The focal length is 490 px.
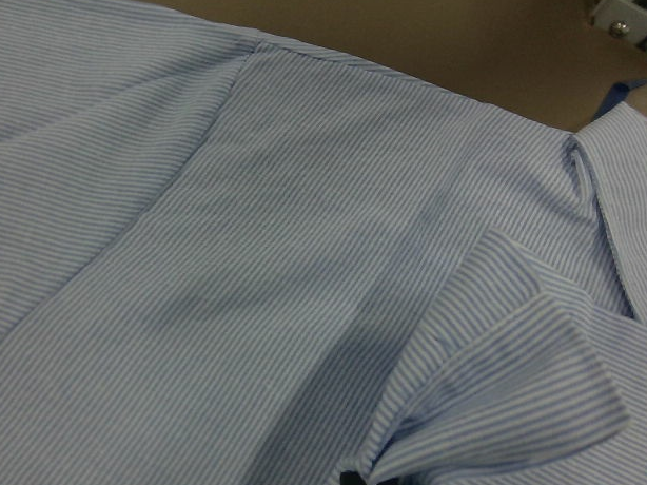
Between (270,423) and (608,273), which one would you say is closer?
(270,423)

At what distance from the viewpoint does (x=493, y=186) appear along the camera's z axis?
247mm

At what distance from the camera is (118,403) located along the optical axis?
19.8 centimetres

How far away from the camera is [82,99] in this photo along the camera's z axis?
0.798 feet

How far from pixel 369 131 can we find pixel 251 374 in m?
0.134

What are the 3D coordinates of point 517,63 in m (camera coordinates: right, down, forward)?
(0.111, -0.102, 0.276)

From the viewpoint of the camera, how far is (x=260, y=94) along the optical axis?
0.254 metres

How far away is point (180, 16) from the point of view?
0.861 ft

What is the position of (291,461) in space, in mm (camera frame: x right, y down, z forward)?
(-13, 87, 195)

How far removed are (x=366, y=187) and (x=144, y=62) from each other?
132mm

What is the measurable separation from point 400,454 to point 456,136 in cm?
16.9

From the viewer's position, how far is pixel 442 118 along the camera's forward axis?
0.850ft

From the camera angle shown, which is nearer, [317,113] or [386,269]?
[386,269]

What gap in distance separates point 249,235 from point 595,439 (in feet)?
0.509

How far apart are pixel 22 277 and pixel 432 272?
18.1 cm

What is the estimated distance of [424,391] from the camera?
0.143 m

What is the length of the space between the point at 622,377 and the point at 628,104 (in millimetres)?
155

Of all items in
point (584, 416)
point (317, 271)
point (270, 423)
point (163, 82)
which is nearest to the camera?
point (584, 416)

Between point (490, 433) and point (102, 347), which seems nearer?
point (490, 433)

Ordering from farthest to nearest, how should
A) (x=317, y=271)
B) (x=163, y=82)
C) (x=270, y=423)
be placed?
(x=163, y=82), (x=317, y=271), (x=270, y=423)

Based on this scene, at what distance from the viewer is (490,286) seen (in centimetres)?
14.8

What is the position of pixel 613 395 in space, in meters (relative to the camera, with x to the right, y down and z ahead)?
(0.080, 0.042, 0.134)

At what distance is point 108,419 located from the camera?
0.642 feet
